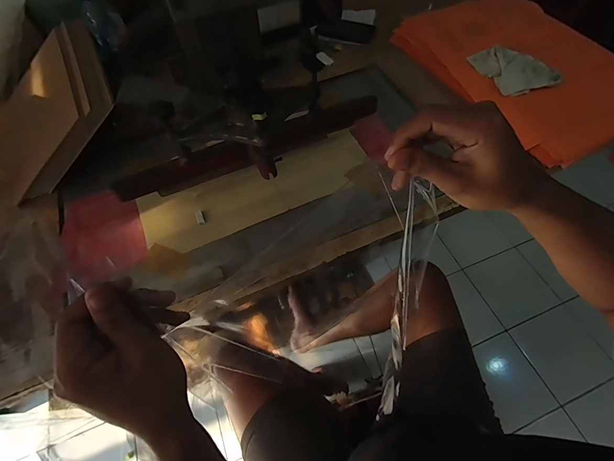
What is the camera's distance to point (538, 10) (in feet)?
2.725

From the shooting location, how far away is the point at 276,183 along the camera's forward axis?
1.991 ft

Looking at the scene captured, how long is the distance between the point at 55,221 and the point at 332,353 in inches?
42.29

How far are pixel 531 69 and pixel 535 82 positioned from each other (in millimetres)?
31

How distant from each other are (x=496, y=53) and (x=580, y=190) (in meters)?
1.455

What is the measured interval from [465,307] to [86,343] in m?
1.561

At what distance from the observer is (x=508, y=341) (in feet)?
4.440

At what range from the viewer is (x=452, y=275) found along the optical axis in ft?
4.944

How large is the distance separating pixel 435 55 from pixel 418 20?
0.150 meters

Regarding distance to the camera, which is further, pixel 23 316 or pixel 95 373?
pixel 23 316

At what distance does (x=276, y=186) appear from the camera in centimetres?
60.4

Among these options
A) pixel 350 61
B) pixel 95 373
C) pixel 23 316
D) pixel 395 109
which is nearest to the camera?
pixel 95 373

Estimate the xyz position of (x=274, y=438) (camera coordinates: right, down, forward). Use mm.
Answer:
(-64, 408, 622)

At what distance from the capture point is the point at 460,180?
10.18 inches

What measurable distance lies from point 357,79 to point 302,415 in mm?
777

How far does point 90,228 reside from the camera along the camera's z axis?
576 mm

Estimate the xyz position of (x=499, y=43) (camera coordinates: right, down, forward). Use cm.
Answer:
(46.4, -45.3, 76.6)

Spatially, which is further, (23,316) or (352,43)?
(352,43)

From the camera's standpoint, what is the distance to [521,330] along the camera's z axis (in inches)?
52.09

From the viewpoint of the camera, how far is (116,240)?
0.560m

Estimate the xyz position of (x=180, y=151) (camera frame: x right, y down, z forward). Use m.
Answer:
(-0.206, -0.128, 0.515)

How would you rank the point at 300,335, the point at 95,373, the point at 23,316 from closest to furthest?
the point at 95,373
the point at 23,316
the point at 300,335

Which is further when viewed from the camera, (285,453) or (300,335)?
(300,335)
